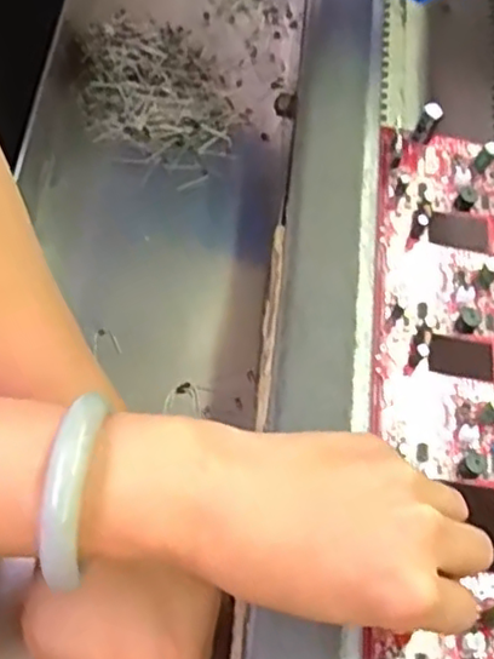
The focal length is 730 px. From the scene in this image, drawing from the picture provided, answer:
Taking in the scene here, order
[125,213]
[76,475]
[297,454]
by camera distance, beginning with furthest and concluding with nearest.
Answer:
[125,213] > [297,454] > [76,475]

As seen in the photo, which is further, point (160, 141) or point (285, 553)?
point (160, 141)

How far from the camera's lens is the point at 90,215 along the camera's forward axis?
0.48 m

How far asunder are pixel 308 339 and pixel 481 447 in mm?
103

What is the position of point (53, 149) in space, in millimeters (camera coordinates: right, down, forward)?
(-125, -110, 498)

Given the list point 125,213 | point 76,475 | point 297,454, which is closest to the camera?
point 76,475

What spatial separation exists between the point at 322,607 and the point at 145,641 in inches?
3.17

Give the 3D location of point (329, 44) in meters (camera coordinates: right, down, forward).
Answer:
(0.051, -0.171, 0.498)

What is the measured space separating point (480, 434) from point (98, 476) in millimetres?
213

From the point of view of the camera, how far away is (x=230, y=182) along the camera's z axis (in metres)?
0.51

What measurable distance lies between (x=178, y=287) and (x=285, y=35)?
23.7 centimetres

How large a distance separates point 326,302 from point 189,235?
12.5cm

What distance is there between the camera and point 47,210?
0.48m

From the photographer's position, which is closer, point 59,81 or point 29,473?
point 29,473

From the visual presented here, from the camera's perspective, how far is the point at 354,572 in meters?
0.24

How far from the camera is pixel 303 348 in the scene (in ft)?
1.22

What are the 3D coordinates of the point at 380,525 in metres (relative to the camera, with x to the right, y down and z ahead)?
(0.047, 0.069, 0.245)

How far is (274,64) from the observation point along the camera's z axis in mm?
570

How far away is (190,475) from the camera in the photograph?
245 mm

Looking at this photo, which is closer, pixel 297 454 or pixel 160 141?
pixel 297 454

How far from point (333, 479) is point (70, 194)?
30.6 centimetres

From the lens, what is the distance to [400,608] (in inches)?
9.41

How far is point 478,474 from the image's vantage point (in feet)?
1.16
